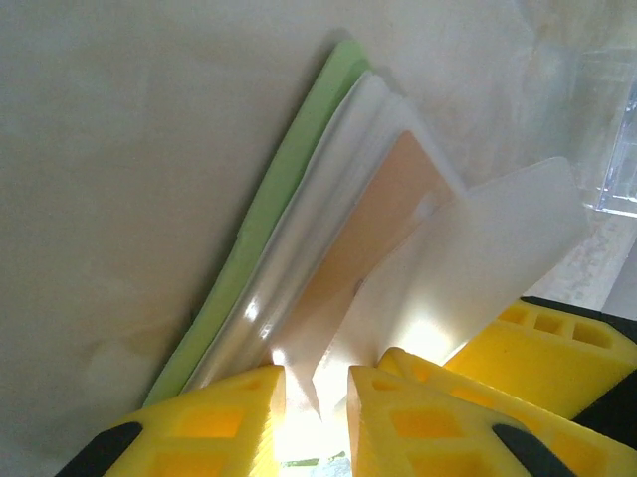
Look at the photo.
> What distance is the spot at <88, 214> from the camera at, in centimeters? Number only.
5.8
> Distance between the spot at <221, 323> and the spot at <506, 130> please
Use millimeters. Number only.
121
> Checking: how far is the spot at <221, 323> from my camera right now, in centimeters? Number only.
7.9
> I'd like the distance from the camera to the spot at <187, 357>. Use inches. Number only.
3.0
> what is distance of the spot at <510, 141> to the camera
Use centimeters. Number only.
14.6
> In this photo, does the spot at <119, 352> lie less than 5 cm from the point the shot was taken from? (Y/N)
N
